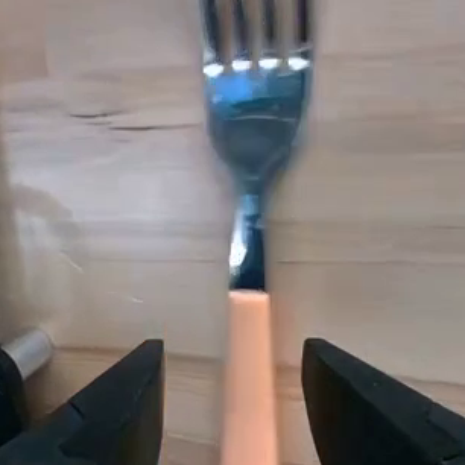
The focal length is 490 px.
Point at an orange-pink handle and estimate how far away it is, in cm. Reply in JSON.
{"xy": [251, 426], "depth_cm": 13.0}
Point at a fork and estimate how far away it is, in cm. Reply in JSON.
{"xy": [248, 259], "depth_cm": 12.0}
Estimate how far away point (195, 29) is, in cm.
10.8
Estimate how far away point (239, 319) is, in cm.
12.4
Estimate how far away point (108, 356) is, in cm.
14.4
